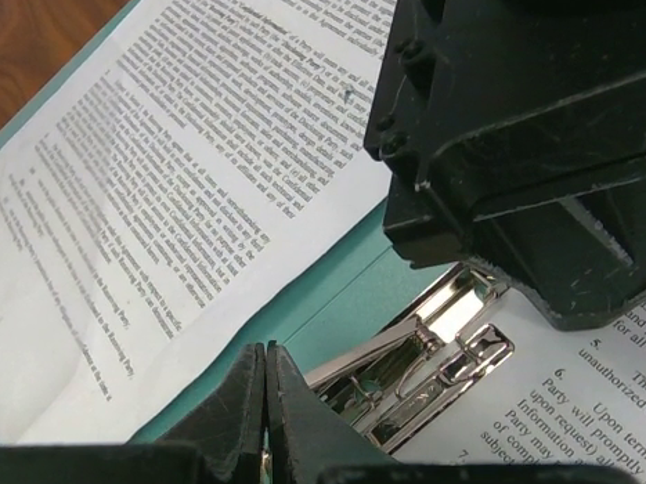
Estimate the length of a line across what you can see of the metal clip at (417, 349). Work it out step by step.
True size: about 2.9 cm
Endpoints: (394, 321), (457, 396)
Size in the image = sqrt((457 - 394)^2 + (396 - 321)^2) = 98 px
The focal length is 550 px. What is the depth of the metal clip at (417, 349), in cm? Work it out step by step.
Depth = focal length * true size / size in the image = 550 * 2.9 / 98 = 16.3 cm
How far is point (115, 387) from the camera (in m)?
0.220
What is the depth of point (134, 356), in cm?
22.1
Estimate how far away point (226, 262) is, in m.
0.218
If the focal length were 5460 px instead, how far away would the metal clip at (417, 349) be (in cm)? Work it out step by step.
Depth = focal length * true size / size in the image = 5460 * 2.9 / 98 = 161.6 cm
